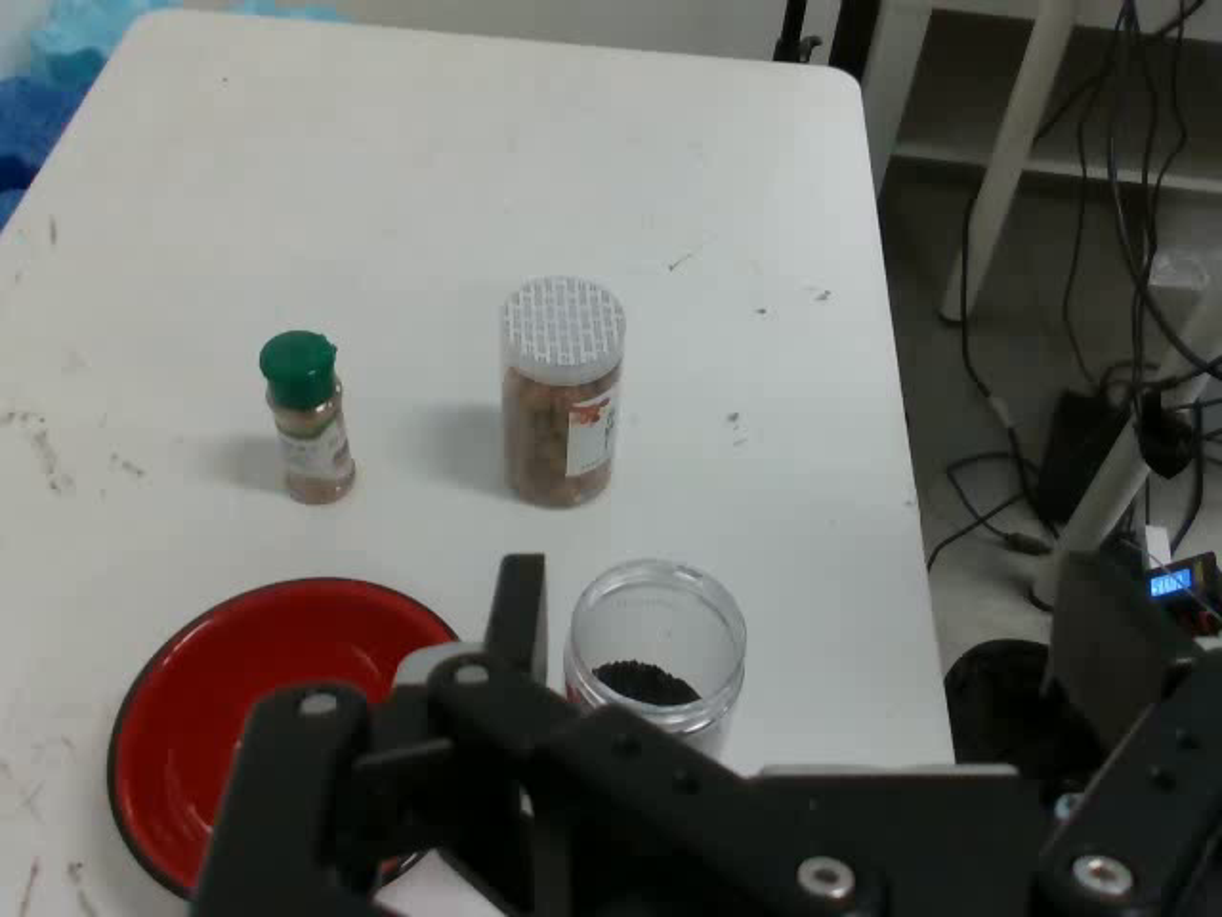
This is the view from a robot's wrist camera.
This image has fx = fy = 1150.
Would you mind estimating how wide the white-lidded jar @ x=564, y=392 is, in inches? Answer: I'd estimate 2.4 inches.
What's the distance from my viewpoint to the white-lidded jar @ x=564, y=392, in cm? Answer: I'd estimate 57.9 centimetres.
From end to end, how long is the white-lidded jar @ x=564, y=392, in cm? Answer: Roughly 13.1 centimetres at its longest.
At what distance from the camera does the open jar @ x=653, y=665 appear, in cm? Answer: Looks like 40.6 centimetres.
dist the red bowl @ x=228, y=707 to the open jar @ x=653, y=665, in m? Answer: About 0.235 metres.
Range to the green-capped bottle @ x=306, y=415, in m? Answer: The camera is 0.589 metres from the green-capped bottle @ x=306, y=415.
